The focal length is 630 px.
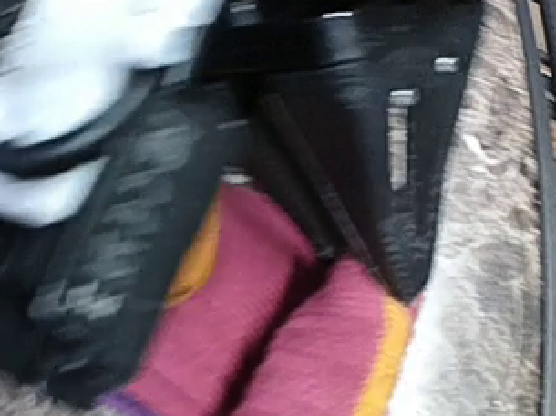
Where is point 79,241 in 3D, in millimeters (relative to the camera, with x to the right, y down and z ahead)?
(-26, 4, 80)

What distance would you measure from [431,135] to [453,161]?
7.7 cm

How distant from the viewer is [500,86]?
244 mm

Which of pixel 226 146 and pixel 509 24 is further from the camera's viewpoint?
pixel 509 24

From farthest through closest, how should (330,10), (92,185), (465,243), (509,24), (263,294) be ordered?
(509,24), (465,243), (263,294), (330,10), (92,185)

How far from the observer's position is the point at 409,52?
0.401 ft

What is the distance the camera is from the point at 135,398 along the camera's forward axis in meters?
0.155

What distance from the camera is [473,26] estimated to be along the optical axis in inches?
5.71

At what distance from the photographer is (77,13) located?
84 mm

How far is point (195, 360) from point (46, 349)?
0.275ft

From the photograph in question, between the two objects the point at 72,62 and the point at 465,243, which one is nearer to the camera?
the point at 72,62

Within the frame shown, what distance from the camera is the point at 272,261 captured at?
0.573 feet

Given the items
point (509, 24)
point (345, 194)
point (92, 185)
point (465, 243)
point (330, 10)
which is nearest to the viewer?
point (92, 185)

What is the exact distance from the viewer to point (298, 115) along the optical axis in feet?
0.394

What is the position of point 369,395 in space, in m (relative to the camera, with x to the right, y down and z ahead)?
(0.023, 0.044, 0.144)

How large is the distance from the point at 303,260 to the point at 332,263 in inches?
0.71

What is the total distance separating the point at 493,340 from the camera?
19.9cm

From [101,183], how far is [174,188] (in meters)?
0.013

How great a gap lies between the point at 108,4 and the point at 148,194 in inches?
1.08

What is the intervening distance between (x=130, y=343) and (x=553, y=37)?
248 mm

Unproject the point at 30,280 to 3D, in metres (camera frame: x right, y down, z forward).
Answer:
(-0.032, 0.010, 0.078)

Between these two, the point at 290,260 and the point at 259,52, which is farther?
the point at 290,260

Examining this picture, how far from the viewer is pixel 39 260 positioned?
0.255 ft
